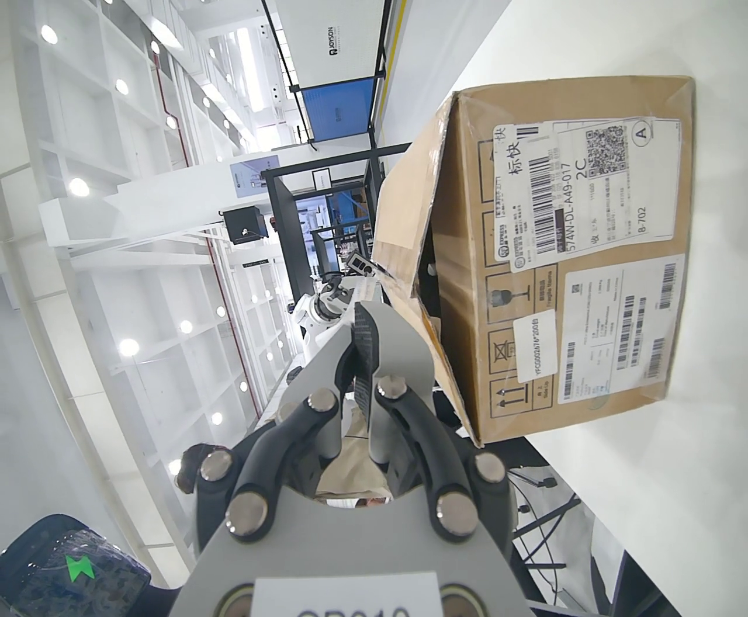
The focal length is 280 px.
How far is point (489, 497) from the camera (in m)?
0.062
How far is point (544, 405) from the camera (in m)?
0.208
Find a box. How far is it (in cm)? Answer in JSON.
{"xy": [585, 263], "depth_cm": 17.8}
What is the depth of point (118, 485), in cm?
263.5
